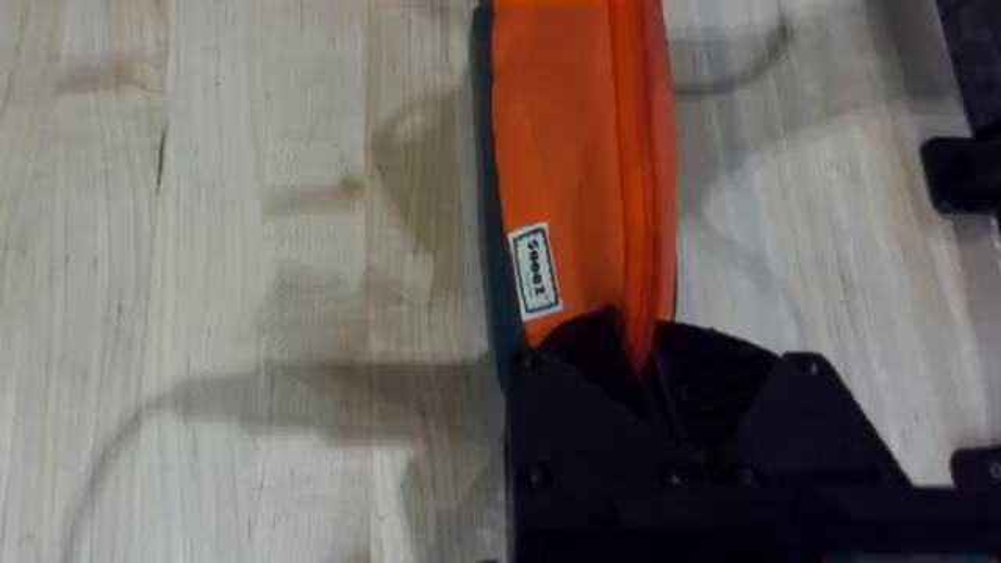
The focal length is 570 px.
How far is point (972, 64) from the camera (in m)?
0.352
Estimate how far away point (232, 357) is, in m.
0.245
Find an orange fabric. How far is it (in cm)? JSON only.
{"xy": [582, 71], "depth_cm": 19.6}
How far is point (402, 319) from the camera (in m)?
0.261
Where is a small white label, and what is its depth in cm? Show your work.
Location: (540, 299)
Edge pixels: (525, 227), (543, 315)
Apparent size = √((543 − 525)² + (315 − 227)²) = 90 px
Actual size ≈ 3.5 cm
Distance from the camera = focal length × actual size ÷ apparent size = 570 × 3.5 ÷ 90 = 22.2 cm
